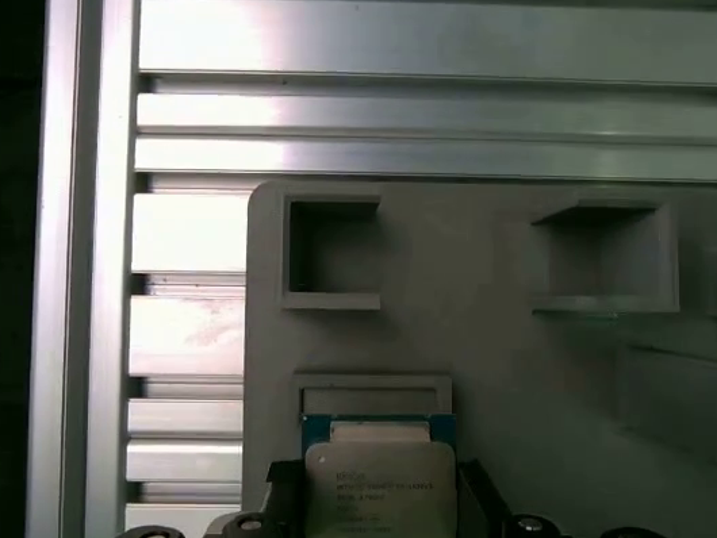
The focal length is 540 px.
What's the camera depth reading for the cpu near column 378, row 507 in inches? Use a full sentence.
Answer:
In this image, the depth of the cpu near column 378, row 507 is roughly 5.8 inches.
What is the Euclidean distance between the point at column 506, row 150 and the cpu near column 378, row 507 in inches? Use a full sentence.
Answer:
Measured point to point, the point at column 506, row 150 and the cpu near column 378, row 507 are 5.6 inches apart.
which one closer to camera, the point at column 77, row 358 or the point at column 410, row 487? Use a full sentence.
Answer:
Out of the point at column 77, row 358 and the point at column 410, row 487, closest to the camera is the point at column 410, row 487.
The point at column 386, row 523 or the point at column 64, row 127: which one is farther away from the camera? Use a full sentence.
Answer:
Comparing the point at column 386, row 523 with the point at column 64, row 127, the object at greater depth is the point at column 64, row 127.
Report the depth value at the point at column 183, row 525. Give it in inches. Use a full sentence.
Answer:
In camera coordinates, the point at column 183, row 525 has a depth of 7.9 inches.
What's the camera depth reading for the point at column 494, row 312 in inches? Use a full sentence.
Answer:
From the lens, the point at column 494, row 312 is about 8.1 inches away.
